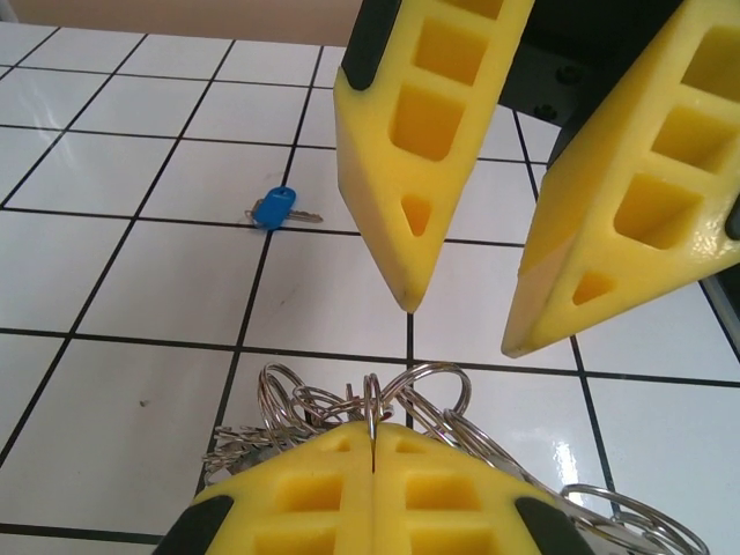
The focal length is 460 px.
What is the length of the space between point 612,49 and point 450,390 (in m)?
0.190

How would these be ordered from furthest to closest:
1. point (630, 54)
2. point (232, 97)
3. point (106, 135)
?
1. point (232, 97)
2. point (106, 135)
3. point (630, 54)

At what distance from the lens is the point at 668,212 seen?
0.075m

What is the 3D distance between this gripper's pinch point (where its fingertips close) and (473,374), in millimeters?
179

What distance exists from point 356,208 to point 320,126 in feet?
1.155

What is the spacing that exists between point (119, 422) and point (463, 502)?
0.727 feet

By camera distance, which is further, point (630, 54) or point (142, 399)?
point (142, 399)

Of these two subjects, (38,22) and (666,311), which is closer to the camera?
(666,311)

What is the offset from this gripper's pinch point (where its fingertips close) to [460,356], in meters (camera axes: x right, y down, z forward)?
(0.053, 0.011, 0.175)

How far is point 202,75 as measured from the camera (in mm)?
463

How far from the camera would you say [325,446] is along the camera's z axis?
8.1cm

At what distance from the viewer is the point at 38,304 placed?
11.02 inches

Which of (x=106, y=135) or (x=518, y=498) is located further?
(x=106, y=135)

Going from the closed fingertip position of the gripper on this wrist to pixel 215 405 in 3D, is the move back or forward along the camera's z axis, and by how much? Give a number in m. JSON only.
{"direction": "forward", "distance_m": 0.151}

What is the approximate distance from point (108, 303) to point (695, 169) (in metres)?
0.302

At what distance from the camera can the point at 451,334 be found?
0.279 meters

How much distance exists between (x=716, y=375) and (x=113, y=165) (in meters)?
0.448

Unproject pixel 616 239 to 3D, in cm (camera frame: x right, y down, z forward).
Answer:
(3.9, -0.6, 7.2)

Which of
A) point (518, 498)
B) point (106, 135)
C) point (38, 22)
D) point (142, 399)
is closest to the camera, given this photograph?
point (518, 498)

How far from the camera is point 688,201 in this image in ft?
0.236

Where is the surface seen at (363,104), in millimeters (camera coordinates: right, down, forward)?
(-1, -29, 75)

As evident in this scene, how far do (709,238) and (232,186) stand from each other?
1.094ft

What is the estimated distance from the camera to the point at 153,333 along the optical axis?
27.0cm

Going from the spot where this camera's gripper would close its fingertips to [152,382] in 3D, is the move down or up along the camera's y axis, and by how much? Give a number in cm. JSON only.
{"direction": "down", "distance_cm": 2.2}

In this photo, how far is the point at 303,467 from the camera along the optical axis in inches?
2.88

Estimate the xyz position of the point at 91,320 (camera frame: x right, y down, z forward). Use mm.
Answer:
(-167, 25, 274)

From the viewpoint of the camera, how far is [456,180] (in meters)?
0.074
